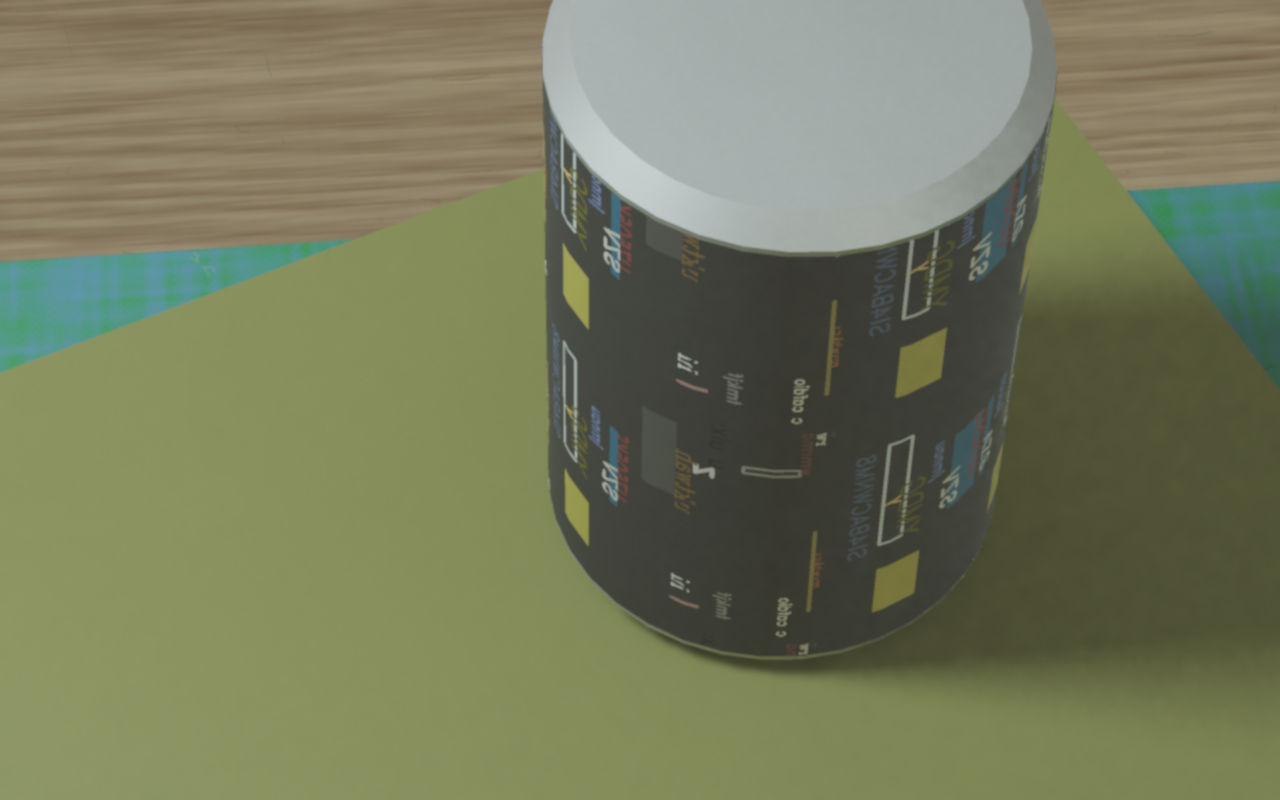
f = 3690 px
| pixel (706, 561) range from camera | 570 millimetres. |
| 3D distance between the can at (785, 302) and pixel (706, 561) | 67 millimetres. |
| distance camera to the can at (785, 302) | 516 millimetres. |
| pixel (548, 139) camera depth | 532 millimetres. |
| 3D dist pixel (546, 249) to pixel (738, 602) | 65 millimetres. |
